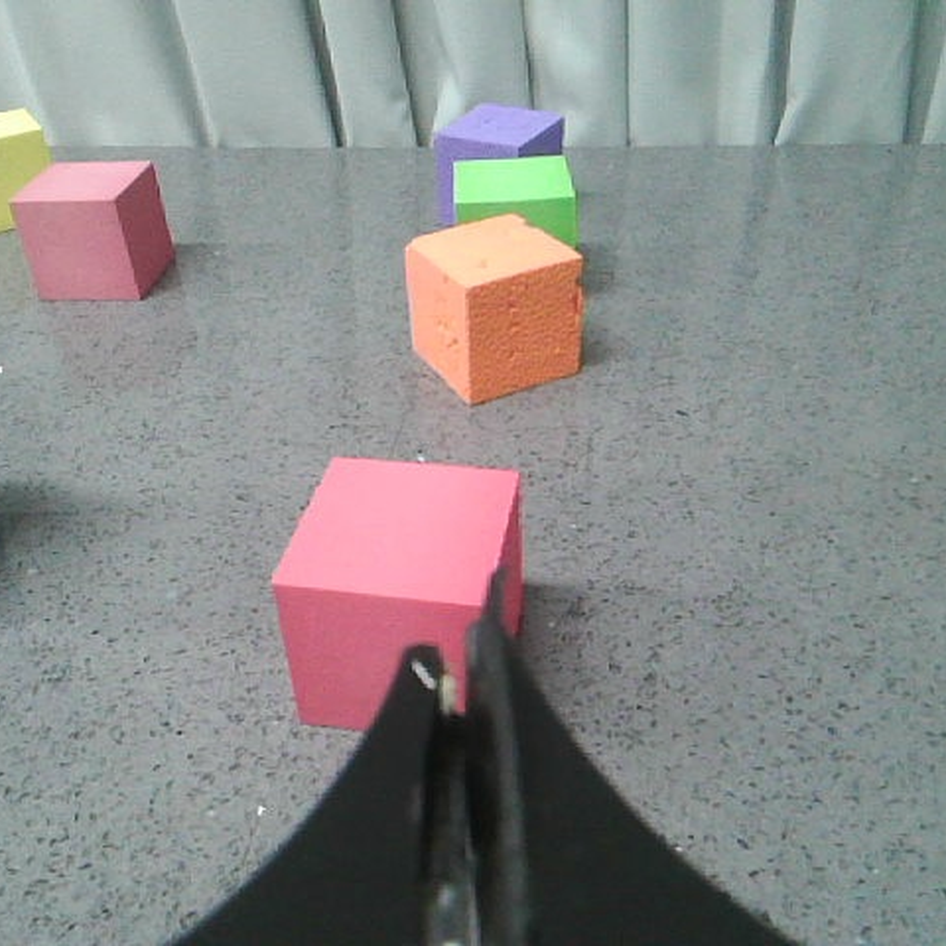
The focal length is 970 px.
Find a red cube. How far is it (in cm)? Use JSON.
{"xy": [91, 225], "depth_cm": 52.9}
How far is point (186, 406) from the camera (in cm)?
46.0
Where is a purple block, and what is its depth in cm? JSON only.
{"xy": [491, 129], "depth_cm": 58.6}
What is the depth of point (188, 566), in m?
0.37
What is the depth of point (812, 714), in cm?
29.6
